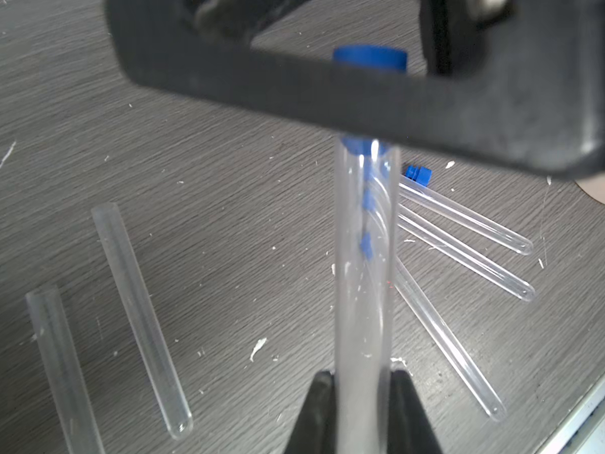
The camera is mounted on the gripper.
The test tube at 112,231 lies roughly twenty-two centimetres from the fingertips.
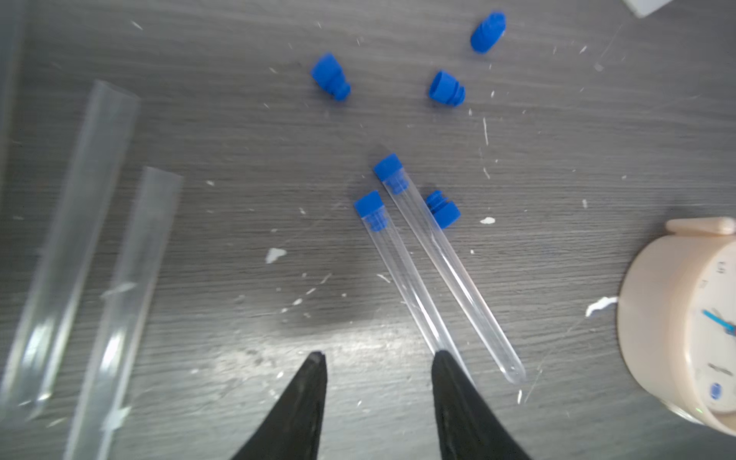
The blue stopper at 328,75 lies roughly thirteen centimetres from the fingertips.
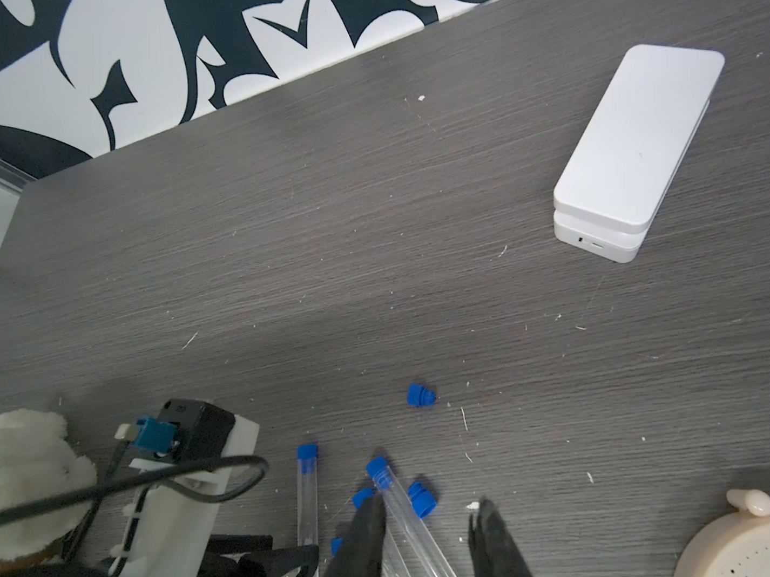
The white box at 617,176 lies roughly twenty-four centimetres from the fingertips.
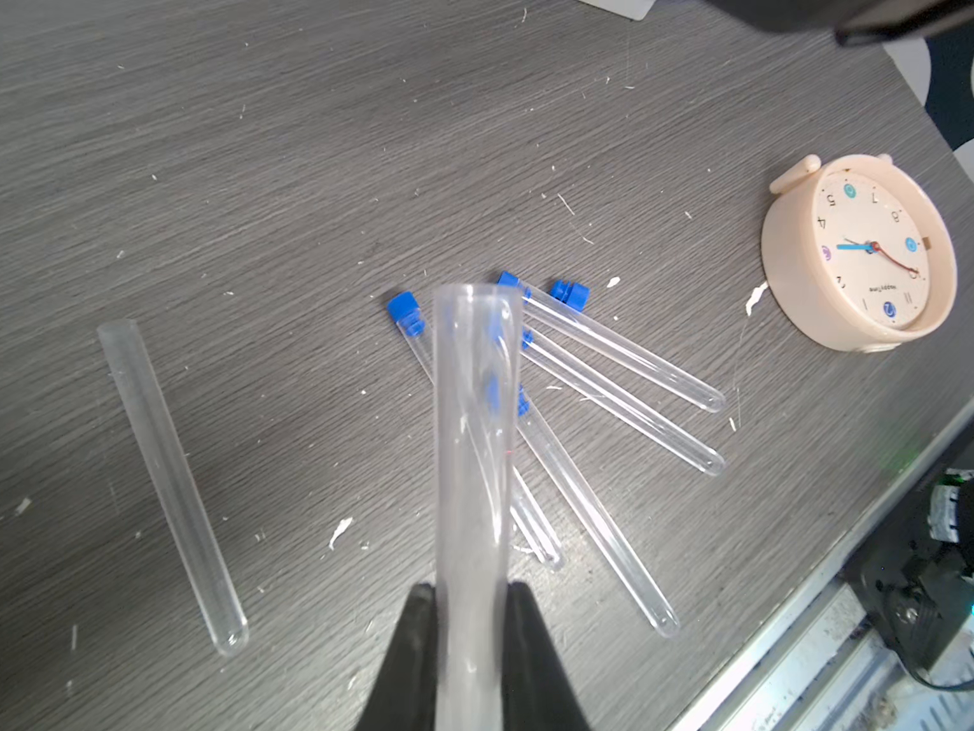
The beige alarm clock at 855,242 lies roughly thirty-five centimetres from the fingertips.
